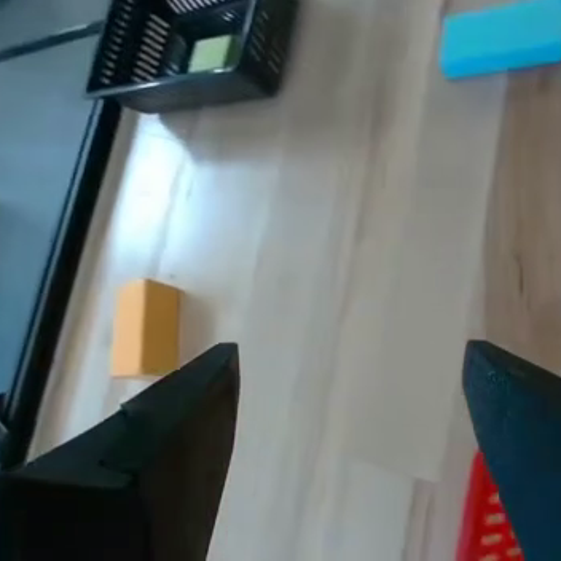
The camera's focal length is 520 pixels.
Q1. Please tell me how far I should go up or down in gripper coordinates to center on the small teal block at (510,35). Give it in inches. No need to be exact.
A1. up by 3 in

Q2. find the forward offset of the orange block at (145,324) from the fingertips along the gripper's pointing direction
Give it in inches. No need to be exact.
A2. 8 in

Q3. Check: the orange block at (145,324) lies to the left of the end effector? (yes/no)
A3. yes

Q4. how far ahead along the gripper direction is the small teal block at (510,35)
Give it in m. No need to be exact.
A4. 0.18 m

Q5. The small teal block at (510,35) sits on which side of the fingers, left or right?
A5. right

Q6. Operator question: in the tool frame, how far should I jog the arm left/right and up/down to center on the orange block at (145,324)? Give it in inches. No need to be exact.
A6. left by 5 in, then down by 3 in

